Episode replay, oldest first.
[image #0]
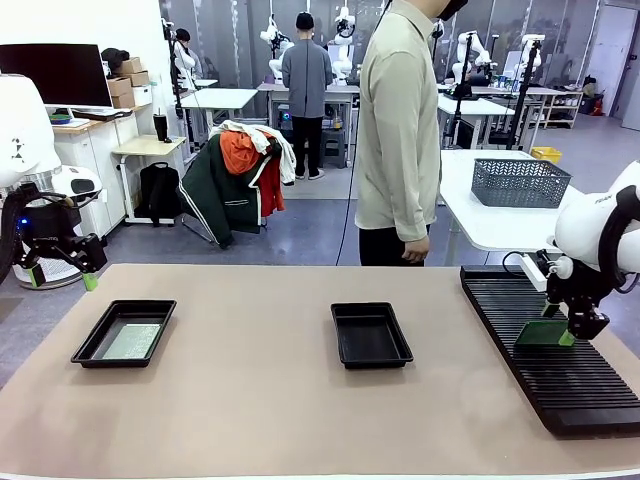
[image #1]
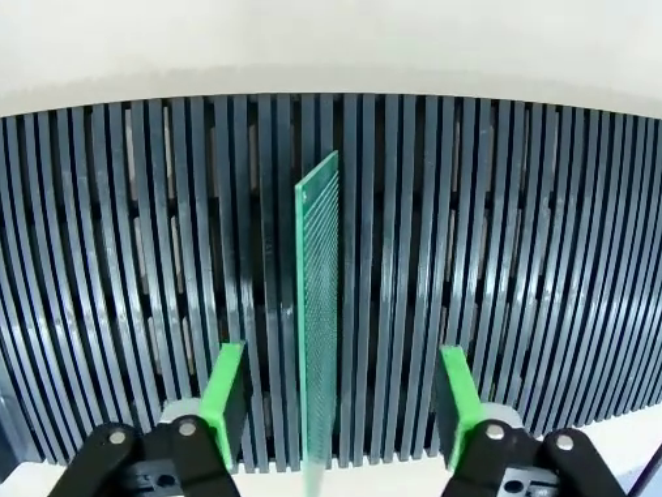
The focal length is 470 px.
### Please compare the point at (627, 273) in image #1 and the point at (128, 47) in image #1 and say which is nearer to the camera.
point at (128, 47) in image #1

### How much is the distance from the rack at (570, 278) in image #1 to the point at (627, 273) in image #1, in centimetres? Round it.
4

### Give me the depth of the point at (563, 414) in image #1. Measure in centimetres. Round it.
23

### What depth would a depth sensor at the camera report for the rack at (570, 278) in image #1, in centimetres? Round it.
21

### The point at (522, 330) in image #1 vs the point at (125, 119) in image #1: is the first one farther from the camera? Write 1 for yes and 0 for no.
1

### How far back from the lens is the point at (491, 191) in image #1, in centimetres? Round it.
19

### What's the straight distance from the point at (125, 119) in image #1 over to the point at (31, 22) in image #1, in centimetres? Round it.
7

